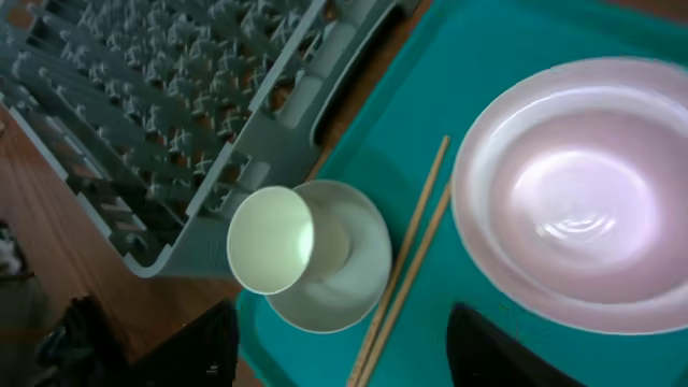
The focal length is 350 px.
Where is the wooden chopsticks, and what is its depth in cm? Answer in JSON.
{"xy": [414, 258], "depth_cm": 28.9}
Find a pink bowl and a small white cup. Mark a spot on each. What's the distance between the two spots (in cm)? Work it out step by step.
Pink bowl: at (581, 204), depth ≈ 24.5 cm
Small white cup: at (271, 239), depth ≈ 25.2 cm
Offset across the image ≈ 22.2 cm
Depth offset = 25.2 − 24.5 = 0.7 cm
Straight-line distance = √(offset across the image² + depth offset²) = √(22.2² + 0.7²) = 22.2 cm
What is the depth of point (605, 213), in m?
0.238
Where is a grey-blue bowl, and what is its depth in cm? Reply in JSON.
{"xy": [355, 285], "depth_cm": 30.5}
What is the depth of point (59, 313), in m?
0.455
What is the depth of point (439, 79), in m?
0.308
